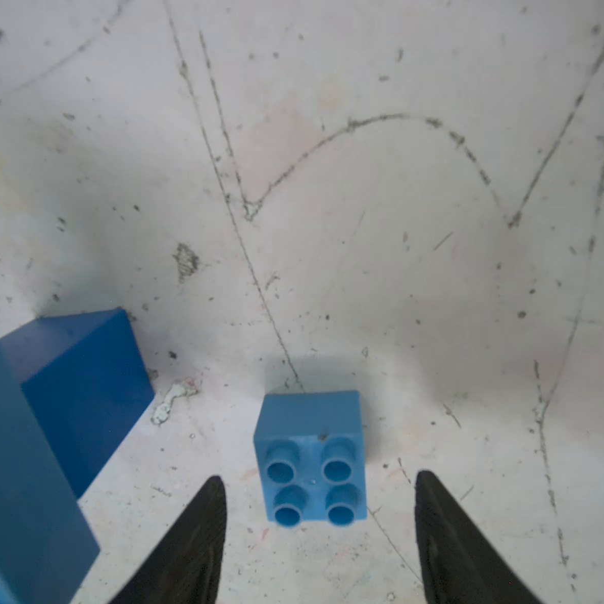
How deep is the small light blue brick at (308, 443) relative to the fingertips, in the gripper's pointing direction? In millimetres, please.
9 millimetres
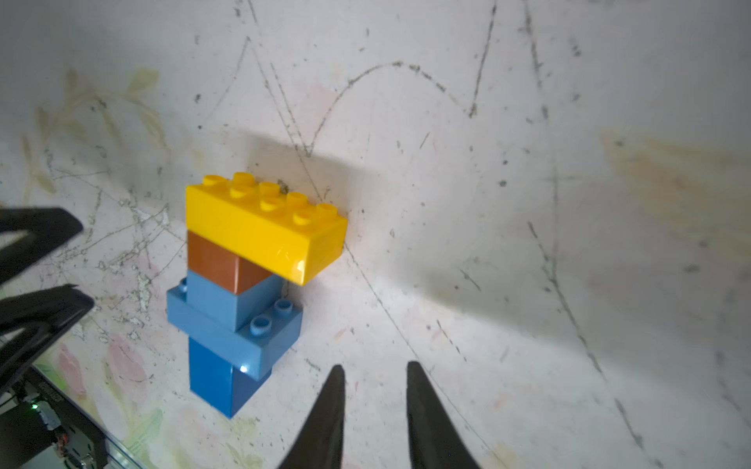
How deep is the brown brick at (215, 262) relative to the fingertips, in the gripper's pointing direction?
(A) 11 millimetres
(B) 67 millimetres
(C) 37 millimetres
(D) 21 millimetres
C
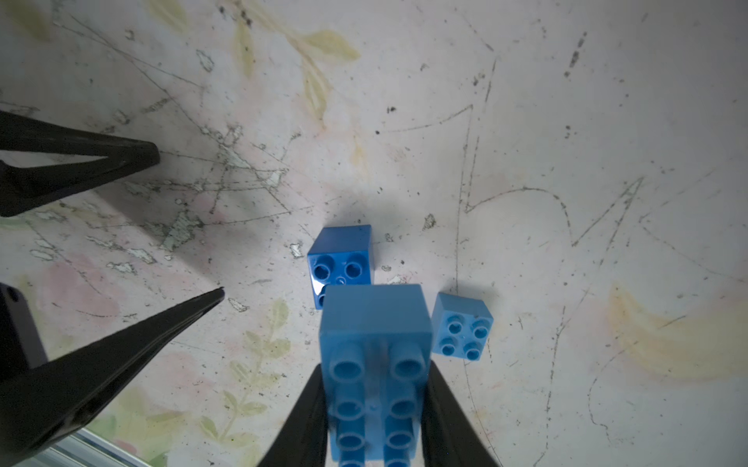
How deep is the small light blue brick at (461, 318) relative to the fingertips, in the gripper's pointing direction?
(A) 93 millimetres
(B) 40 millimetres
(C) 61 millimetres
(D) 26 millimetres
C
